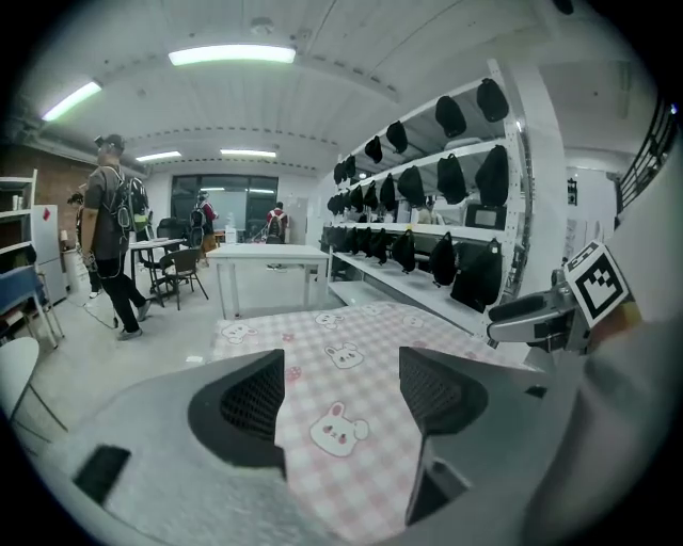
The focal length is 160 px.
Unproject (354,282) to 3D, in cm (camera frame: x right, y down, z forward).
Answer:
(21.3, 14.2, 240.6)

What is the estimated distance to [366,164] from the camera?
1.771 m

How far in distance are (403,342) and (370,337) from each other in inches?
3.68

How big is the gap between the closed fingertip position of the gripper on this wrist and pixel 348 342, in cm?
31.2

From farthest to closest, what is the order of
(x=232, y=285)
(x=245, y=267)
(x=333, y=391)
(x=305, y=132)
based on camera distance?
(x=245, y=267) → (x=305, y=132) → (x=232, y=285) → (x=333, y=391)

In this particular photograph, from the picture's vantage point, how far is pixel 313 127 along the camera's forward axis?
7.415ft

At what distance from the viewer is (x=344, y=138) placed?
257.2 cm

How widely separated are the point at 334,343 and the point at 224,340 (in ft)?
0.891

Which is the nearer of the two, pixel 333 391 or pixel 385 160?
pixel 333 391

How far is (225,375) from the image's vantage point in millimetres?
47

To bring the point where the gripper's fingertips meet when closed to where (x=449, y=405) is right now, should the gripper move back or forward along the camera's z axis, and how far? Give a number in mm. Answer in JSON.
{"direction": "back", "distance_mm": 64}

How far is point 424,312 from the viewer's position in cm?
57.8

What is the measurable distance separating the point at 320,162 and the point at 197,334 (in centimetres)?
445.9

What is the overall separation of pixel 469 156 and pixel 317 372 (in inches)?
41.01

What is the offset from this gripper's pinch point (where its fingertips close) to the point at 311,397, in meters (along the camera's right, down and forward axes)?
(-0.059, 0.163, 0.125)

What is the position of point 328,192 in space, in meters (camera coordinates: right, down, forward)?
(-0.350, -2.247, 4.195)

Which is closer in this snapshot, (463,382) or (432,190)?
(463,382)

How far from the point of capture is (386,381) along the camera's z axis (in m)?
0.281

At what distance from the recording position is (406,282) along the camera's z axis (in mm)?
1087

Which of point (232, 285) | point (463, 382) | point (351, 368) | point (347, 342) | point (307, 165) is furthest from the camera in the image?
point (307, 165)

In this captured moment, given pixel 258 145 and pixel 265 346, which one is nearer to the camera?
pixel 265 346

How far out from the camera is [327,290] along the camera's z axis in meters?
2.357

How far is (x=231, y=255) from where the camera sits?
2.882 ft

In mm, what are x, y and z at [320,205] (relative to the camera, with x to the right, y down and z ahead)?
(-569, -1924, 4341)

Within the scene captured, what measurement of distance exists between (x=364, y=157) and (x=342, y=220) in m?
0.773

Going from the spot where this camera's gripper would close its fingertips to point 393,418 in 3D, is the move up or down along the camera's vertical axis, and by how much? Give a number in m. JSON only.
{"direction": "down", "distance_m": 0.186}

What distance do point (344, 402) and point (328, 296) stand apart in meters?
1.968
